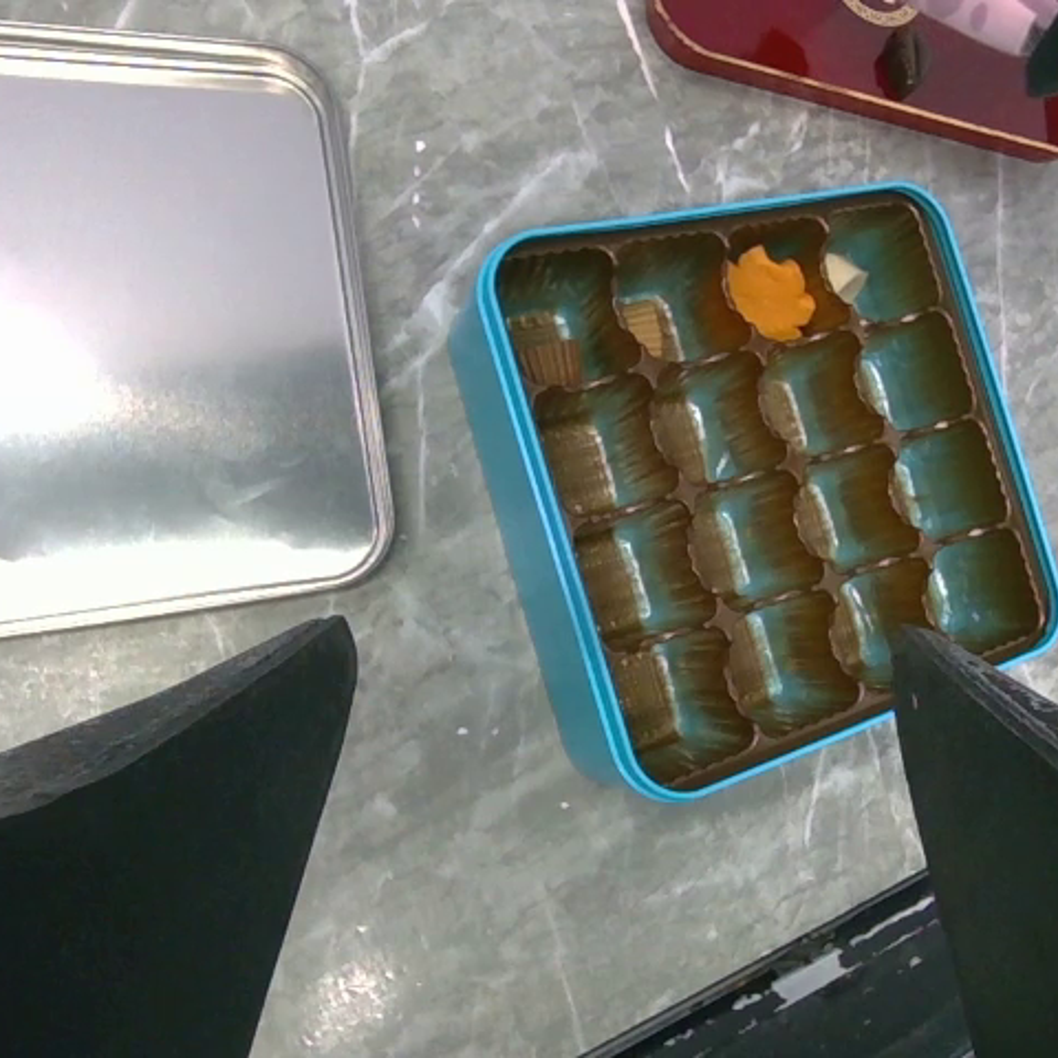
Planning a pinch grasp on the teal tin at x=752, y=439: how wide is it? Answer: ~19.3 cm.
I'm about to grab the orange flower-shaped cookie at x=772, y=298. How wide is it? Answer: ~2.7 cm.
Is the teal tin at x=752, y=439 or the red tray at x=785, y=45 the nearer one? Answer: The teal tin.
